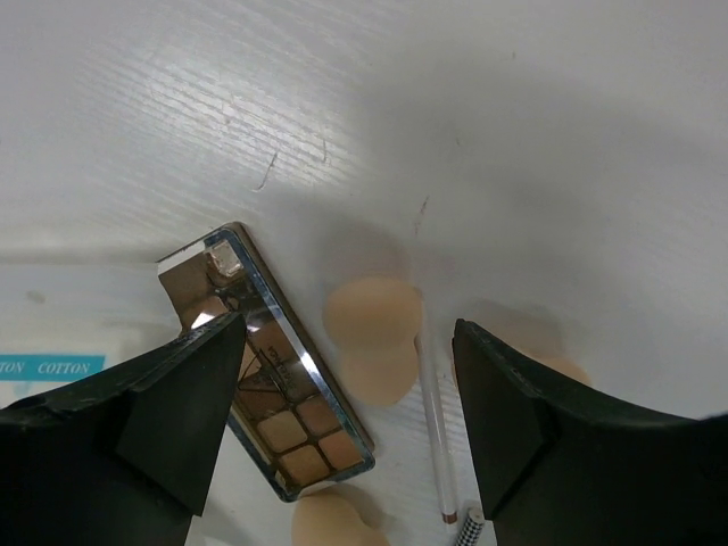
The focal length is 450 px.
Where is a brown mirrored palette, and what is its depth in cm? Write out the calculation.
Pixel: (267, 364)
Edges: (187, 244), (329, 479)
Size in pixels = √((329 - 187)² + (479 - 244)²) = 275 px
True size ≈ 13.0 cm
Depth = focal length · true size / size in pixels = 450 · 13.0 / 275 = 21.3 cm
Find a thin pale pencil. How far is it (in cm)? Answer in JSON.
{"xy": [432, 422], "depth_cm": 21.4}
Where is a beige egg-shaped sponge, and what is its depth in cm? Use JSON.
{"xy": [370, 342], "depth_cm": 17.1}
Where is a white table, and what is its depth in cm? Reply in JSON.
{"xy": [478, 114], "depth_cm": 17.6}
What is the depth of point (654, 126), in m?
0.176
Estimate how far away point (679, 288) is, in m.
0.194
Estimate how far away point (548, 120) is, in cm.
17.6
